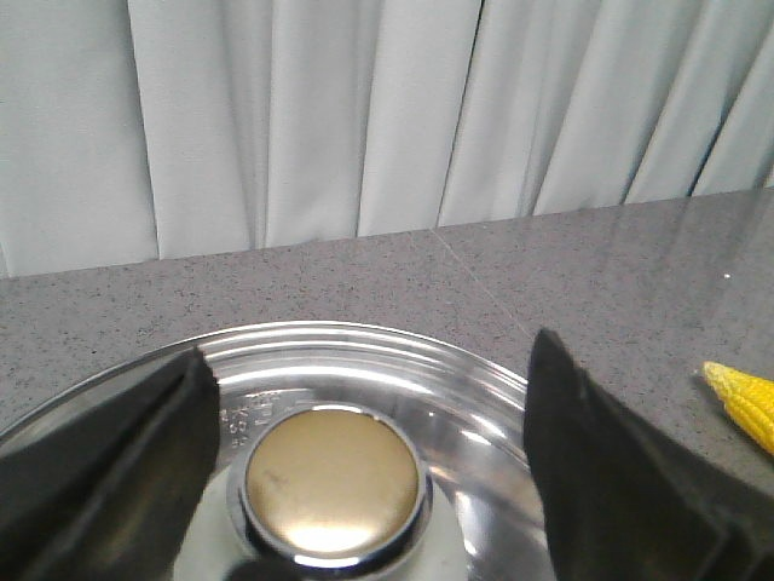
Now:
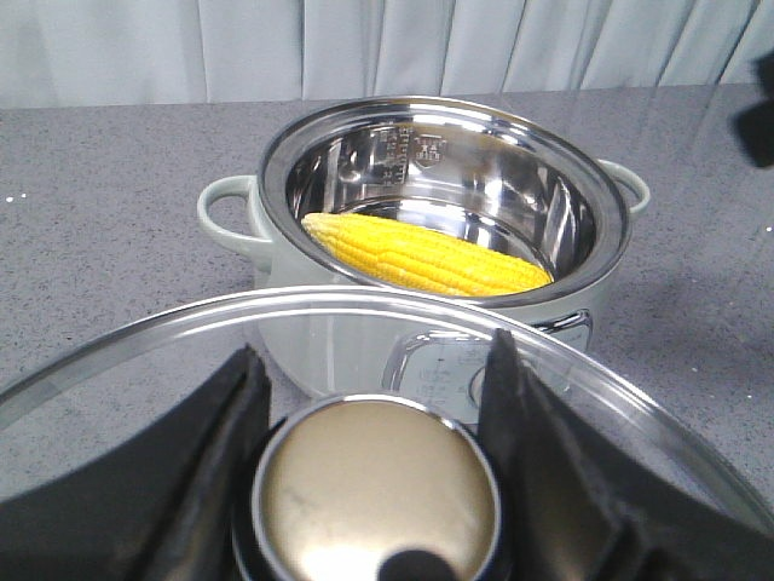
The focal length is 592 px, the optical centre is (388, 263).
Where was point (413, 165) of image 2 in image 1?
hidden
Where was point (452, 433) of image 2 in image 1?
moved
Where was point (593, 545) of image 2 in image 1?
on the gripper
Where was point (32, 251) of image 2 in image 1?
out of view
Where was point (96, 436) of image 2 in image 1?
out of view
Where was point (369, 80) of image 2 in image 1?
[256, 227]
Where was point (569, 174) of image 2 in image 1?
hidden
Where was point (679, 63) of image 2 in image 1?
[647, 176]
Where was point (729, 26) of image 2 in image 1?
[702, 130]
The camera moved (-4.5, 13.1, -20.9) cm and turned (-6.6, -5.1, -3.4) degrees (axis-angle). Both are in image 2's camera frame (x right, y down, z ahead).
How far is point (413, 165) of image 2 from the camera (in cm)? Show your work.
Match in image 1: hidden, so can't triangulate
Depth ~ 47.6 cm
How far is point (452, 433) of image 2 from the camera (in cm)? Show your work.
Match in image 1: it moved, so can't triangulate
Depth ~ 10.3 cm
